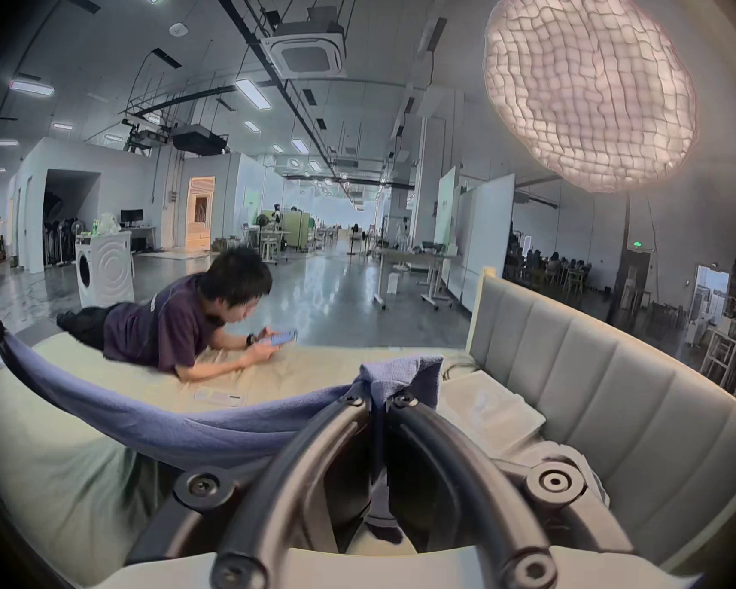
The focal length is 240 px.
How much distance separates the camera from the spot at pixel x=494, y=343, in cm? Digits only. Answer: 80.7
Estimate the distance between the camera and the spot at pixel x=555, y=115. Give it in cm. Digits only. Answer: 53.2
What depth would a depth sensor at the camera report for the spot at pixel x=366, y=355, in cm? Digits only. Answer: 94.8
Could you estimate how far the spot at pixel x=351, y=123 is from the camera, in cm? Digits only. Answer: 586.0
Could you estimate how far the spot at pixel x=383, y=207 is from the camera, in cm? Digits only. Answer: 659.4
